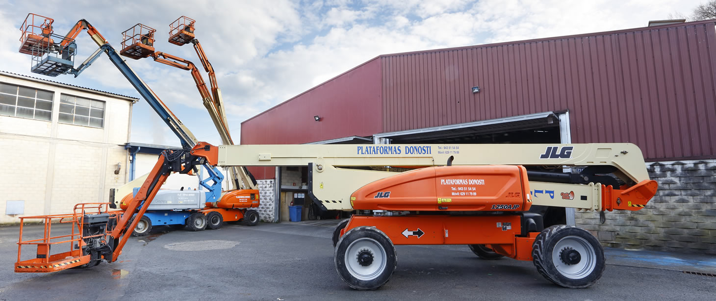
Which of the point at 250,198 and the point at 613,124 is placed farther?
the point at 250,198

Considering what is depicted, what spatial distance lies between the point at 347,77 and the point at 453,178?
36.6ft

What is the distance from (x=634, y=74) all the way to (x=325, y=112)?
11.5 metres

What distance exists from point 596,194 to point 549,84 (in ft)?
18.6

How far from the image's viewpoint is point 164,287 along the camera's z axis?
20.5 ft

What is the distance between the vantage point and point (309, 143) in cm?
1870

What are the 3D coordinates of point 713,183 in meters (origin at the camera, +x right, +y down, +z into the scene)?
(8.46, 0.78, 9.09)

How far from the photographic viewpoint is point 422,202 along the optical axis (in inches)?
241

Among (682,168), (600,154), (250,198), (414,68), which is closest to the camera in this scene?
(600,154)

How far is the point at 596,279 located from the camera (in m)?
6.02

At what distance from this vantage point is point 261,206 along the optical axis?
2075cm

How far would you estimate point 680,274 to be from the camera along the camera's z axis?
706cm

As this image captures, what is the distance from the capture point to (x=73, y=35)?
15.9m

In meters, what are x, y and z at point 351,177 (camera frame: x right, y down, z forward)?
(-0.11, 0.48, 6.83)

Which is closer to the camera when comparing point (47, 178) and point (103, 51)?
point (103, 51)

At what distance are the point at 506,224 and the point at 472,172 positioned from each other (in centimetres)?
130

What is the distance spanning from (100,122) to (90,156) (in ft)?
6.86

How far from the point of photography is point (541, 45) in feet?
38.2

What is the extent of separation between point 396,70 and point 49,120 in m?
18.8

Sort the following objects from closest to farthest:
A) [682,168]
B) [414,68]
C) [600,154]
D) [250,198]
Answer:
[600,154], [682,168], [414,68], [250,198]

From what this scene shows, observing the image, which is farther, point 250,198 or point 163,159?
point 250,198

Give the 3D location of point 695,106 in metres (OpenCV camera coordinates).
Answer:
(8.39, -1.10, 9.49)

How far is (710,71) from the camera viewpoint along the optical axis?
9445 millimetres
